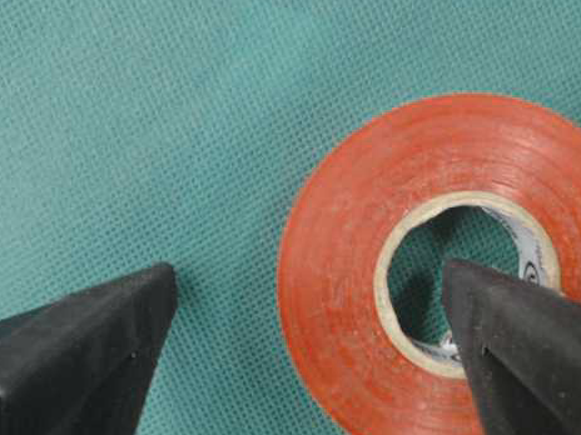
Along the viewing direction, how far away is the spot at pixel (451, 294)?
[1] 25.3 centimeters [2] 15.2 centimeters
[2] 15.2 centimeters
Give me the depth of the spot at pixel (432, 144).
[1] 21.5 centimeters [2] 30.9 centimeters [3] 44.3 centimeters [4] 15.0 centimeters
[4] 15.0 centimeters
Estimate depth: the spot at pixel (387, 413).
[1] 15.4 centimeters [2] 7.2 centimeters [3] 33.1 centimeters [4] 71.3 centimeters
[1] 15.4 centimeters
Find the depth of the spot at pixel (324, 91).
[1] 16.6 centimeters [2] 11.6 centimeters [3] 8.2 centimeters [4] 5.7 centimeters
[1] 16.6 centimeters
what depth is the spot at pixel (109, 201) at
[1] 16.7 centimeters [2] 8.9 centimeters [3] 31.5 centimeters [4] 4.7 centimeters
[1] 16.7 centimeters
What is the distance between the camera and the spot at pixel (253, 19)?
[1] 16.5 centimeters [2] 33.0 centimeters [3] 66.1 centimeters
[1] 16.5 centimeters
